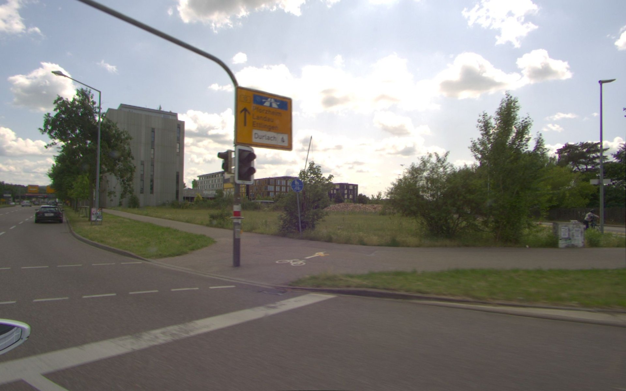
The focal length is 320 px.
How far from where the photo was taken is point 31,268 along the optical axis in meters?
7.75

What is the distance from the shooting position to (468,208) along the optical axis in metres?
14.6

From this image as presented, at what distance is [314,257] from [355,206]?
6130 centimetres

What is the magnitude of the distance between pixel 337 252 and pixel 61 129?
86.7 ft

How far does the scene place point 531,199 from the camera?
46.9 ft

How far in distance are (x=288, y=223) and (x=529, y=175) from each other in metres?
11.0

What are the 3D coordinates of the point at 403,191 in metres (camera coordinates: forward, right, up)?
(13.81, 3.88, 0.43)

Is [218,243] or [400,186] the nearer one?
[218,243]

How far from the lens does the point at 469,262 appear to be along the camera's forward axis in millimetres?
10012

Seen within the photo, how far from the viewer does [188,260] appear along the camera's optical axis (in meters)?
9.63

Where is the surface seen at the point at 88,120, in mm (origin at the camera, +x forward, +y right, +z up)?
(25810, -18122, 6259)

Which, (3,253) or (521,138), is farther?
(521,138)

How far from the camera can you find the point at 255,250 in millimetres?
11428

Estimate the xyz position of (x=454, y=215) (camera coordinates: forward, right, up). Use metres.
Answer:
(13.97, 6.15, -0.59)

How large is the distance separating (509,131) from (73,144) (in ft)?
94.8

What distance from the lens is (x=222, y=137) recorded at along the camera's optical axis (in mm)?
8498

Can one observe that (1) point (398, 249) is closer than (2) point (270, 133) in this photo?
No

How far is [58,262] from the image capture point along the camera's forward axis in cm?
876

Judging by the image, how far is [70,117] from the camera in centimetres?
2578

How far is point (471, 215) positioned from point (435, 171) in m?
2.29

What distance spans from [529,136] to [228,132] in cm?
1296

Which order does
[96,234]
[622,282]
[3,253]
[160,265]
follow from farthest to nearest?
[96,234] > [3,253] > [160,265] > [622,282]

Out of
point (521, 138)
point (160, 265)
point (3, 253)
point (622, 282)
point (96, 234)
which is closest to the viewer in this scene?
point (622, 282)
